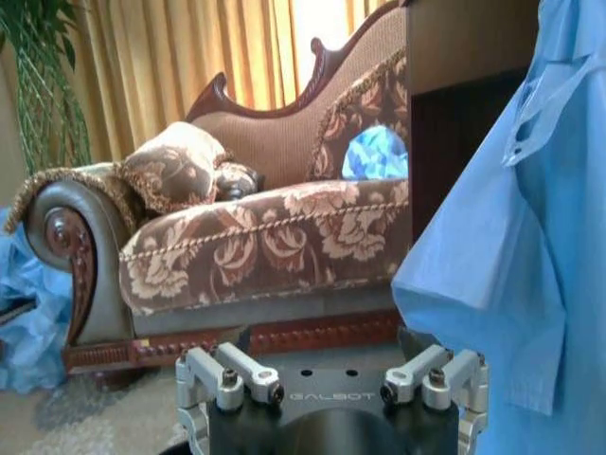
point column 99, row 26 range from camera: 7.6 ft.
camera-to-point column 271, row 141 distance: 5.7 ft.
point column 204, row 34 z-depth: 7.6 ft.
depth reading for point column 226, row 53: 7.8 ft.
